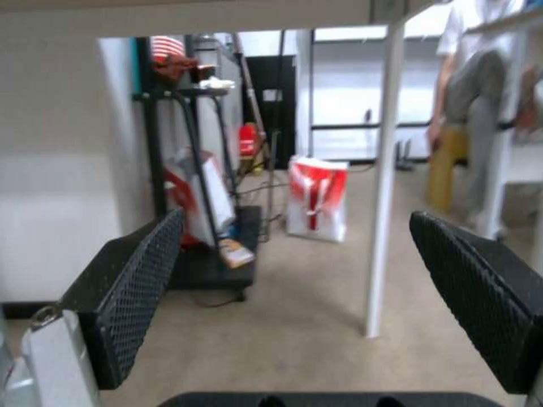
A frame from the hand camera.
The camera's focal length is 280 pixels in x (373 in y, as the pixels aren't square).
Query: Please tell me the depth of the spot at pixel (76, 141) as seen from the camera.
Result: 0.826 m
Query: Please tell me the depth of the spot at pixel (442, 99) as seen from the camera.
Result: 1.689 m
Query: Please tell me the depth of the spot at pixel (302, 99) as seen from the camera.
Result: 2.770 m
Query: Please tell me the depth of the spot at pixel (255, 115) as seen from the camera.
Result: 2.742 m
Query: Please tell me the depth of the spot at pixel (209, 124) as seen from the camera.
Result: 1.839 m
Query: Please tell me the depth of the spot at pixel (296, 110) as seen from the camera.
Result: 2.750 m
